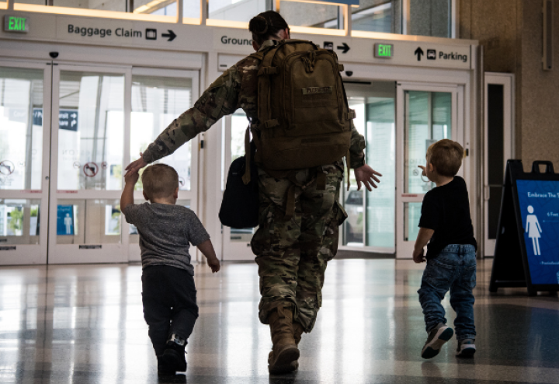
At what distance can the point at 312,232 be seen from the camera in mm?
5383

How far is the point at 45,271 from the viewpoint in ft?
45.6

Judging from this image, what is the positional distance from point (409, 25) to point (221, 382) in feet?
48.4

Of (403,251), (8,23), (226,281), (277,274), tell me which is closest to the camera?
(277,274)

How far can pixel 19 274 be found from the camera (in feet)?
43.9

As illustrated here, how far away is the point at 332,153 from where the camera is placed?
16.7 ft

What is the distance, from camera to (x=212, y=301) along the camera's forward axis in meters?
9.60

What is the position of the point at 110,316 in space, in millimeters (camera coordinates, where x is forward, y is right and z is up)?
(8148, -1077, -795)

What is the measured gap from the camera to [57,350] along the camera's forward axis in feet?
20.1

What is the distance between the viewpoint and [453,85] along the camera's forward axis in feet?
63.2

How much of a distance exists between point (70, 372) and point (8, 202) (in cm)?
1084

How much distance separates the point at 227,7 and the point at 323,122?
41.0ft

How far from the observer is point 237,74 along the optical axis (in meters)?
5.29

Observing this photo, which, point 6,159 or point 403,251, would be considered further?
point 403,251

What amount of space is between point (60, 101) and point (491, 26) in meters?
7.09

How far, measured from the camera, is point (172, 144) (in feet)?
17.5

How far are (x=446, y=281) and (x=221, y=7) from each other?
11.6m

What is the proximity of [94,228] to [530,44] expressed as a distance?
7.15m

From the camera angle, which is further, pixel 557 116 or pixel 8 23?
pixel 557 116

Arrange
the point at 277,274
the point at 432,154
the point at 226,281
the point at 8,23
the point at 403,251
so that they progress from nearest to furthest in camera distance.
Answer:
the point at 277,274
the point at 432,154
the point at 226,281
the point at 8,23
the point at 403,251

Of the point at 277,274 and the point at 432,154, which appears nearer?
the point at 277,274

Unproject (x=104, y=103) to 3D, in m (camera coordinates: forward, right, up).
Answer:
(16.47, -2.26, 1.14)

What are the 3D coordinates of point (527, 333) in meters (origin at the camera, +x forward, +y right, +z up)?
(7.22, 1.40, -0.80)
